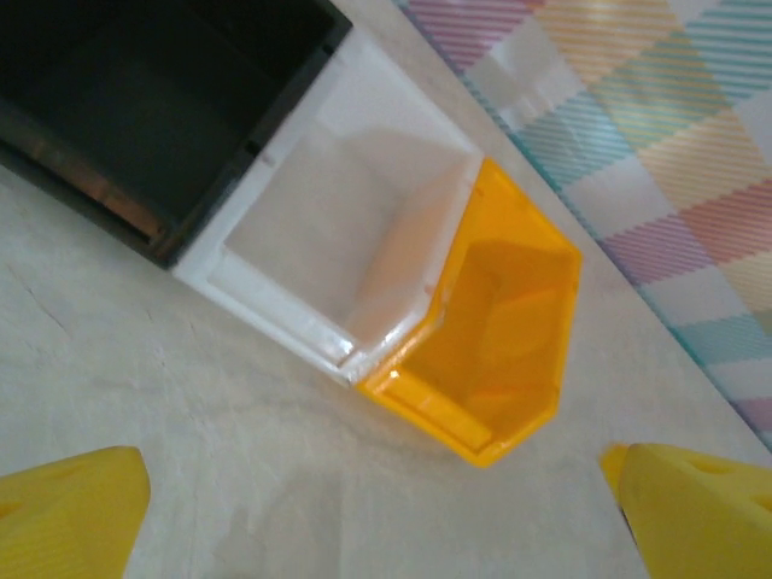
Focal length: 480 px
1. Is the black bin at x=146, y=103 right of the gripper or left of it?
left
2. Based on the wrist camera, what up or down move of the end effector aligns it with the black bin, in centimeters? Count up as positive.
5
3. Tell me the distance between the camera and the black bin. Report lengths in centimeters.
28
